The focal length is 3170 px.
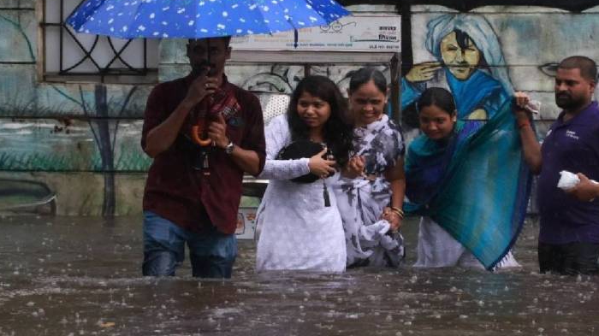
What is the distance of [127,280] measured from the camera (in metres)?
16.9

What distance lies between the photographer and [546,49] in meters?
29.3

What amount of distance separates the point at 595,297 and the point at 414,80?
44.2ft

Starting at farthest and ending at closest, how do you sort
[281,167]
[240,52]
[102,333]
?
[240,52]
[281,167]
[102,333]

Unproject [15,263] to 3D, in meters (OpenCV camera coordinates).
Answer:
(-1.86, 0.63, 20.80)

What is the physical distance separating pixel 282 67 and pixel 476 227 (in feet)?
34.5

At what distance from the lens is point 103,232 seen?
86.3 ft

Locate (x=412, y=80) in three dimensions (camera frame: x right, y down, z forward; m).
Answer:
(1.04, -0.81, 29.23)

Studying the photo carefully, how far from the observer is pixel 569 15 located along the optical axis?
29.3 meters

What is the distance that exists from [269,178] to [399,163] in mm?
1718

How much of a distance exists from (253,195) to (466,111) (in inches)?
278

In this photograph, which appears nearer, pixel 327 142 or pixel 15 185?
pixel 327 142

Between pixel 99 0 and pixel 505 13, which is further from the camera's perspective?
pixel 505 13

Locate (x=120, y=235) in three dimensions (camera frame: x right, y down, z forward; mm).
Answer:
(-1454, 548, 25714)

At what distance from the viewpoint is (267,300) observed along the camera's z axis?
50.7 ft

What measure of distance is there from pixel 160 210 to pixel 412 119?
45.5ft

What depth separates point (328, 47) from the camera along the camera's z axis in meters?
27.0

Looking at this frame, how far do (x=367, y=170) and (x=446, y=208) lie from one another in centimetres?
97

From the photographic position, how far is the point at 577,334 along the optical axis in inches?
541

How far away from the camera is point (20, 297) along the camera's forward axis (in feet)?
51.9

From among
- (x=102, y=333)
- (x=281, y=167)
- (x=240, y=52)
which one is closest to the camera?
(x=102, y=333)

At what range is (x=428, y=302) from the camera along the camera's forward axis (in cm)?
1564

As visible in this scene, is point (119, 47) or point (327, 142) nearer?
point (327, 142)
